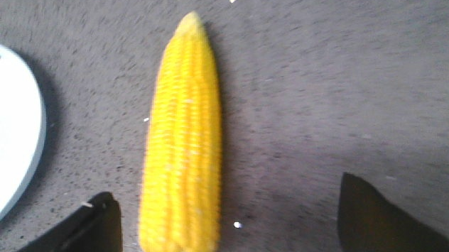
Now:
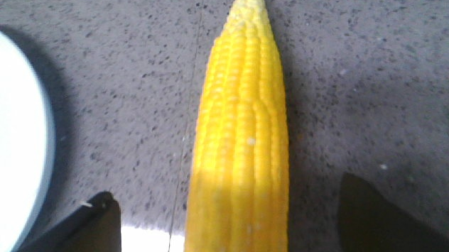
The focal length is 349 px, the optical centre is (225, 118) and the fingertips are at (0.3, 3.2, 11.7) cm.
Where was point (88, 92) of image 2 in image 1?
[73, 91]
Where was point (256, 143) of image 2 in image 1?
[192, 103]
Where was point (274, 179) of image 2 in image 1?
[206, 126]
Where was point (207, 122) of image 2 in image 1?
[159, 93]
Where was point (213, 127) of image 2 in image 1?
[163, 95]
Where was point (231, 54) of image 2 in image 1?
[176, 50]
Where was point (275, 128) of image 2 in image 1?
[207, 95]
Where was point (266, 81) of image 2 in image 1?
[200, 66]
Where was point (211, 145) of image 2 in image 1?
[162, 105]
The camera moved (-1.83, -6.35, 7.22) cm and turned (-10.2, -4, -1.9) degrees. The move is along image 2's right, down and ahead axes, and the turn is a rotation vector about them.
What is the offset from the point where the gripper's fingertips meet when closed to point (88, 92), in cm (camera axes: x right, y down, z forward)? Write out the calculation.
In image 1: (73, 91)
Lens distortion: small
With the camera's turn undone = (73, 91) rotated by (10.2, 4, 1.9) degrees = (99, 24)
Parallax in y = 24 - 92 = -68 px
Pixels from centre = 24 - 118 = -94 px
Depth = (focal length × move down - pixels from centre × move ahead) / parallax = (349 × (-6.35) - (-94) × 7.22) / (-68) = (-2216.15 - (-678.68)) / (-68) = -1537.47 / (-68) = 22.6 cm
Right of the camera = (x - centre x) × depth / focal length = (88 - 225) × 22.6 / 349 = -8.9 cm
Down from the camera = (y - centre y) × depth / focal length = (92 - 118) × 22.6 / 349 = -1.7 cm
Offset = (right, down, depth) - fingertips = (-8.9, -1.7, 22.6) - (0.3, 3.2, 11.7) = (-9.2, -4.9, 10.9) cm
If I closed now, would that point be between the fingertips? no
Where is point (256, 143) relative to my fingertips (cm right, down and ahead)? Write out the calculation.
In image 1: (192, 103)
Lens distortion: small
With the camera's turn undone = (192, 103) rotated by (10.2, 4, 1.9) degrees = (218, 39)
Parallax in y = 39 - 143 = -104 px
Pixels from centre = 39 - 118 = -79 px
Depth = (focal length × move down - pixels from centre × move ahead) / parallax = (349 × (-6.35) - (-79) × 7.22) / (-104) = (-2216.15 - (-570.38)) / (-104) = -1645.77 / (-104) = 15.8 cm
Right of the camera = (x - centre x) × depth / focal length = (256 - 225) × 15.8 / 349 = 1.4 cm
Down from the camera = (y - centre y) × depth / focal length = (143 - 118) × 15.8 / 349 = 1.1 cm
Offset = (right, down, depth) - fingertips = (1.4, 1.1, 15.8) - (0.3, 3.2, 11.7) = (1.1, -2.1, 4.1) cm
If I closed now, would that point be between the fingertips? no
